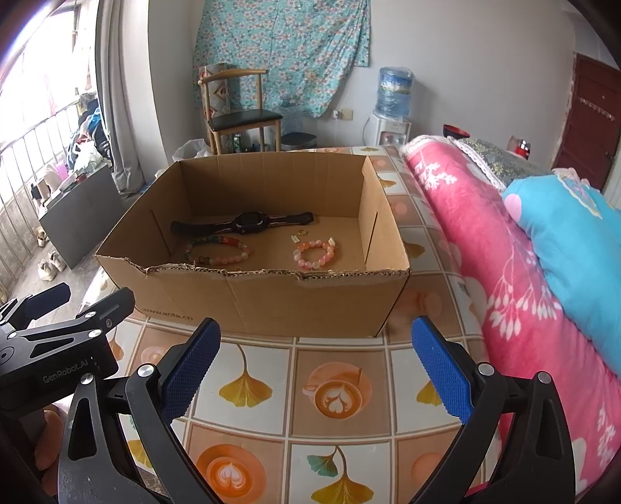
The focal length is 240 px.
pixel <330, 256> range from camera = 12.4 in
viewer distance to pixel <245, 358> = 8.6 in
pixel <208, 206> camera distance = 14.5 in
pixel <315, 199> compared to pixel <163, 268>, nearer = Pixel <163, 268>
